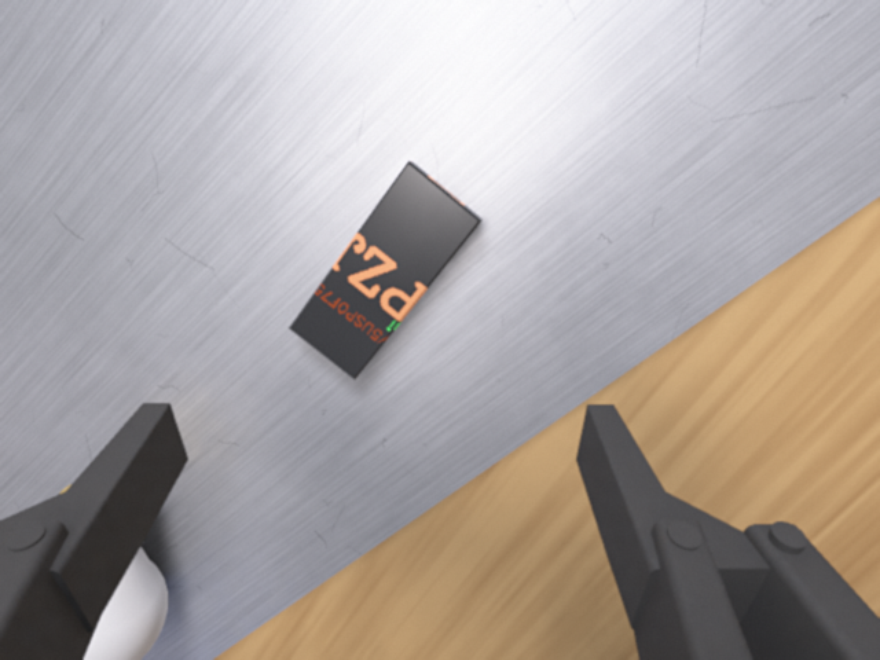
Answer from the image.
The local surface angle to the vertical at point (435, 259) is 90°.
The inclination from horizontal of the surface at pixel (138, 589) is 87°.
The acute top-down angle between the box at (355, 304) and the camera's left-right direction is 52°.
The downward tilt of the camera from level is 73°.
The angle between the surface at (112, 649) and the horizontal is 50°.
